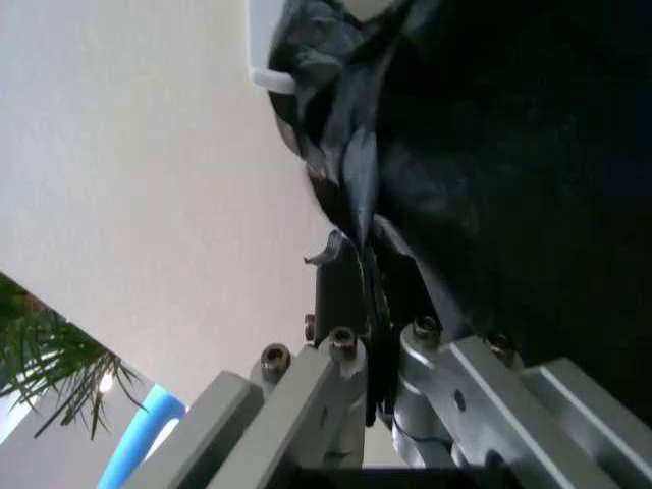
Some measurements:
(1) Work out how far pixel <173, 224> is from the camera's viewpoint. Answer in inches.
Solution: roughly 13.2 inches
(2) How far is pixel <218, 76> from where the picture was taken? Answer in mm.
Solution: roughly 215 millimeters
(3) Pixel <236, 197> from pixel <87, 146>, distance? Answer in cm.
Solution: roughly 18.2 centimeters
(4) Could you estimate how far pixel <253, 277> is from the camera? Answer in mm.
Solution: roughly 318 millimeters
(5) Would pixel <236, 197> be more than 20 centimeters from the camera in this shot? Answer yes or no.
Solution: yes
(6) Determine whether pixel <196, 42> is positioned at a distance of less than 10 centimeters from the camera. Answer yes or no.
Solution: no
